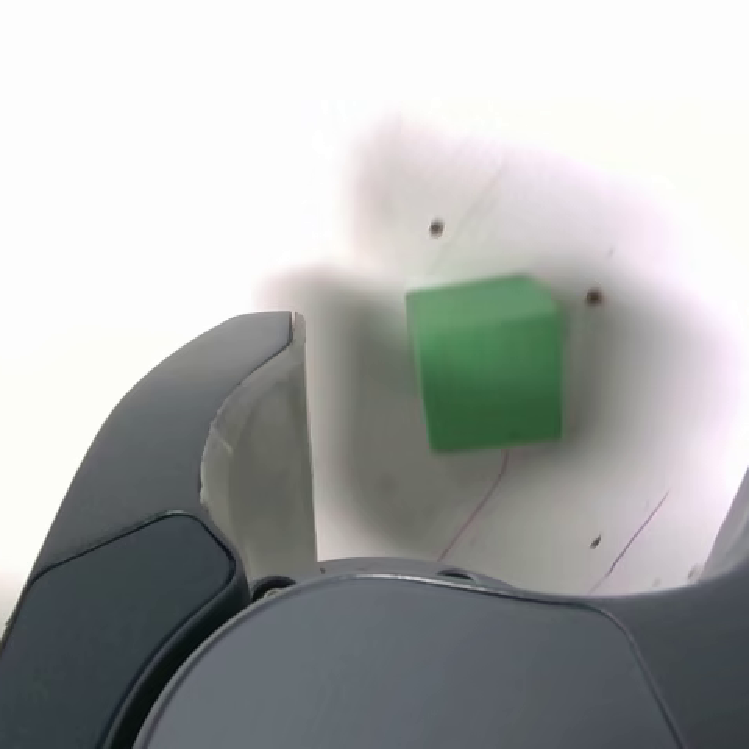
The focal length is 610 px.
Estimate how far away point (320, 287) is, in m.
0.208
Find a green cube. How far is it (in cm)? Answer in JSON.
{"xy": [487, 361], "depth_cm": 17.7}
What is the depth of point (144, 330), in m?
0.221
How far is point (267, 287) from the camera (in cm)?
21.0
